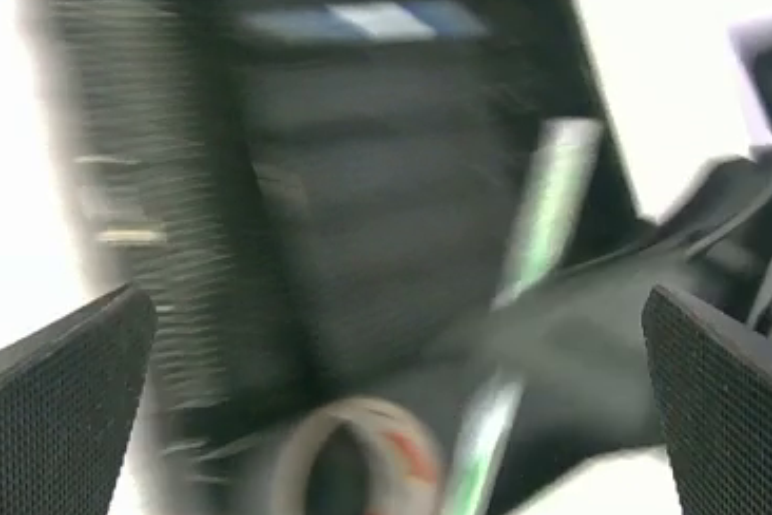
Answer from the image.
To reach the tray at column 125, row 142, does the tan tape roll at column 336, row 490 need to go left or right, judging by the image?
left
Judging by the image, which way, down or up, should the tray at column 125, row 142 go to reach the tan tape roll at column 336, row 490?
down
